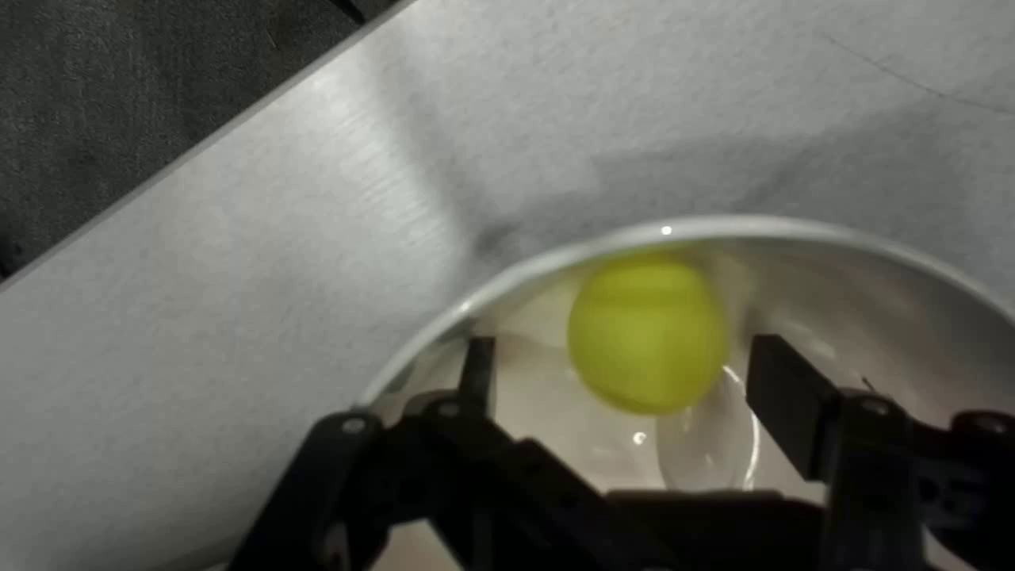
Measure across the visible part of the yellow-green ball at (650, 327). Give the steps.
Real size ≈ 4.7 cm
Opposite edges: (612, 405), (684, 261)
Size in pixels = sqrt((684 - 612)^2 + (405 - 261)^2) = 161 px
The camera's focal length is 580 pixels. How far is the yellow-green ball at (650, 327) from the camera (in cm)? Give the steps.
Depth = focal length * real size / size in pixels = 580 * 4.7 / 161 = 16.9 cm
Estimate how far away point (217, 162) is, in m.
0.185
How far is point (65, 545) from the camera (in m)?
0.243
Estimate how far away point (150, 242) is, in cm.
19.5
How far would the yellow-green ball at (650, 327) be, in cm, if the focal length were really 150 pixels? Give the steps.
Depth = focal length * real size / size in pixels = 150 * 4.7 / 161 = 4.4 cm
